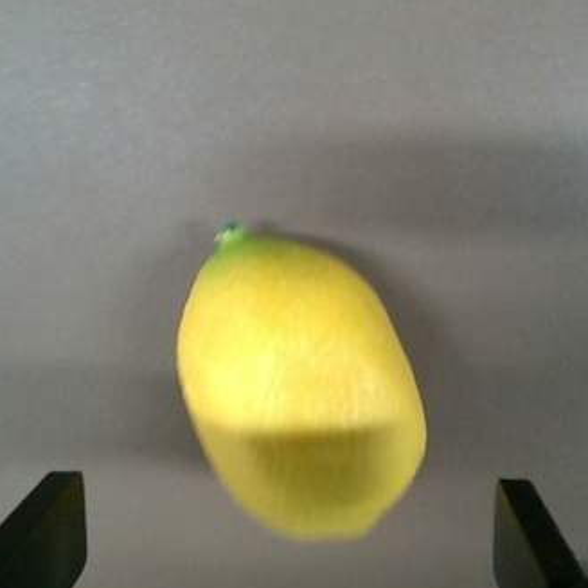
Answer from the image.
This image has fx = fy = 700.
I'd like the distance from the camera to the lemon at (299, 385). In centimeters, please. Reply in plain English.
The camera is 17.7 centimetres from the lemon at (299, 385).
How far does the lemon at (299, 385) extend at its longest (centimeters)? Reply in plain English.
Approximately 9.6 centimetres.
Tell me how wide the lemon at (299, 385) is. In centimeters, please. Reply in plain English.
6.0 centimetres or so.
